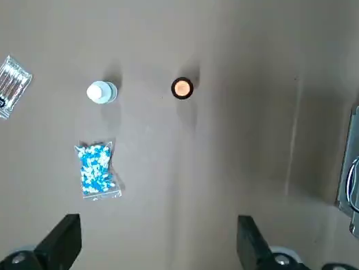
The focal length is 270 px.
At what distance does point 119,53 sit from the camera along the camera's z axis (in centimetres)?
58.8

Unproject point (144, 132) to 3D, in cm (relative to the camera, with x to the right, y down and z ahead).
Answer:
(-8.1, -0.5, 61.7)

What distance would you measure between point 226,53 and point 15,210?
63.3 centimetres

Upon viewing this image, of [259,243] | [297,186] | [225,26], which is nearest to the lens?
[259,243]

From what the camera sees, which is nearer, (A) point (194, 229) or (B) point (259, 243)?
(B) point (259, 243)

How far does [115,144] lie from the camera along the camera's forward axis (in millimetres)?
622

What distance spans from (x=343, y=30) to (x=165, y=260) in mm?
677

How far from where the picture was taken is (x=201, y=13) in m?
0.57

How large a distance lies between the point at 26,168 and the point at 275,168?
595 millimetres

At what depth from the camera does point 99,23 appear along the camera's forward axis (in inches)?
22.72

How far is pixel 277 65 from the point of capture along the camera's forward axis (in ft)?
1.94

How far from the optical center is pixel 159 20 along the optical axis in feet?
1.89

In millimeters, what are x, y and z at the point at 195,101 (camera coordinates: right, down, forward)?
(35, -75, 606)

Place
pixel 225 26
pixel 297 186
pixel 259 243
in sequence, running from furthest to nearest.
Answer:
pixel 297 186 > pixel 225 26 > pixel 259 243

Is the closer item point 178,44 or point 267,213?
point 178,44

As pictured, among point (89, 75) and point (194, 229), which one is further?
point (194, 229)

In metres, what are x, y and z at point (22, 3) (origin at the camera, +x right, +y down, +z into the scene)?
(-0.343, -0.288, 0.570)

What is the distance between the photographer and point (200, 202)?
645mm

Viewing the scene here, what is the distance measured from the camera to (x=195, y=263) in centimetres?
67.1

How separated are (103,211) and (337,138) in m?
0.58

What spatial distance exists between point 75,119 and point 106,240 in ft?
1.02

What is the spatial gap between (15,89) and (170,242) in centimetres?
51.8

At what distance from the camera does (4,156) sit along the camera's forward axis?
0.63 m
